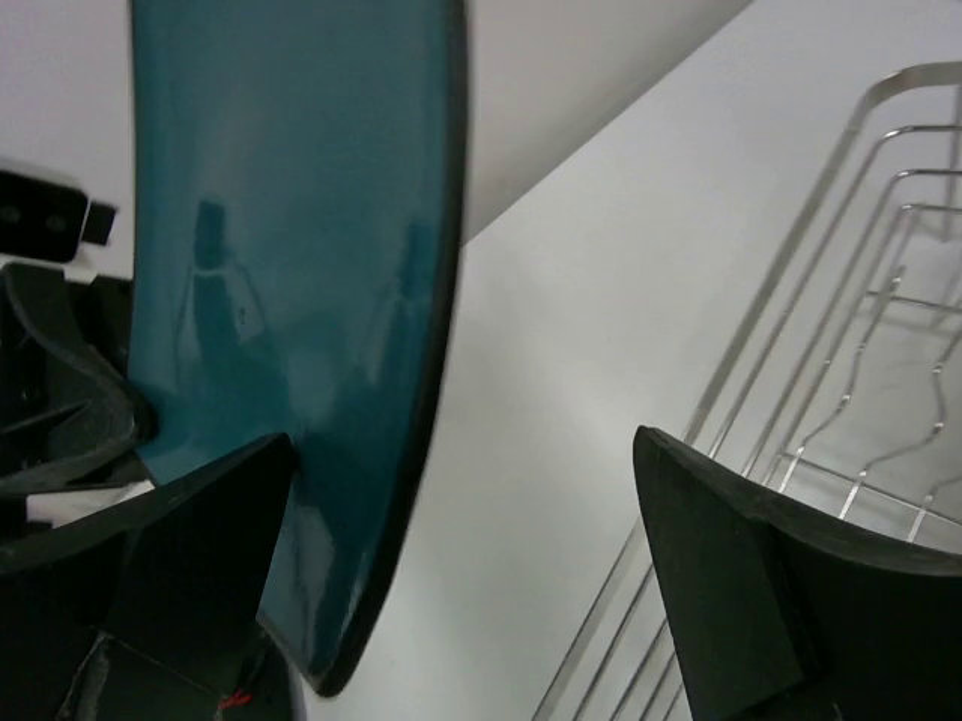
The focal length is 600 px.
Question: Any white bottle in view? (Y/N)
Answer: N

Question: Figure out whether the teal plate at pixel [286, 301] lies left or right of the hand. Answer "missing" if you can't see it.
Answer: left

